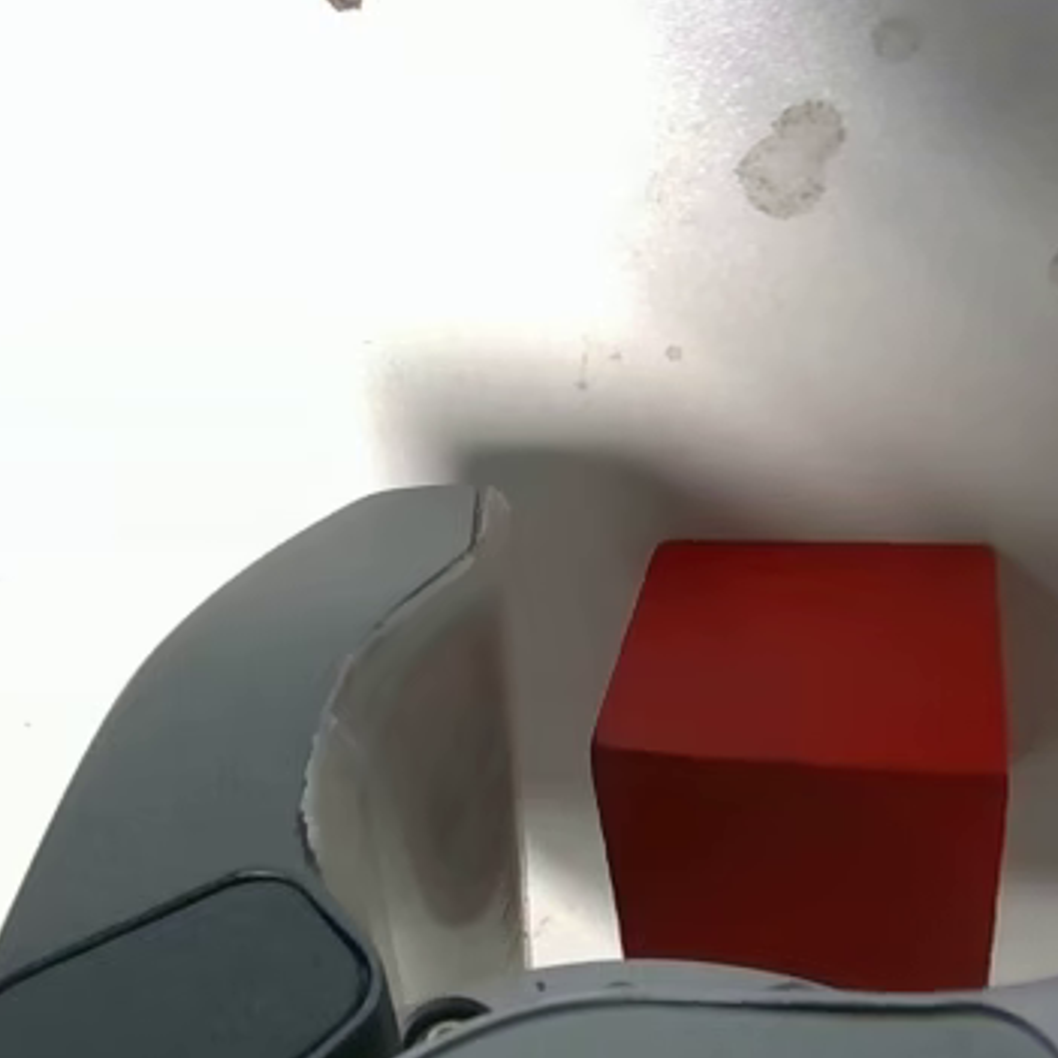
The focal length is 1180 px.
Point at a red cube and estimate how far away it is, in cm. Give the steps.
Pixel: (797, 733)
Opposite edges: (595, 767), (1005, 767)
Apparent span = 1005 − 595 = 410 px
Actual span ≈ 3.9 cm
Distance = focal length × actual span ÷ apparent span = 1180 × 3.9 ÷ 410 = 11.2 cm
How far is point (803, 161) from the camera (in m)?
0.122
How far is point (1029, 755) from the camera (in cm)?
15.6
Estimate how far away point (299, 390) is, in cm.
15.6
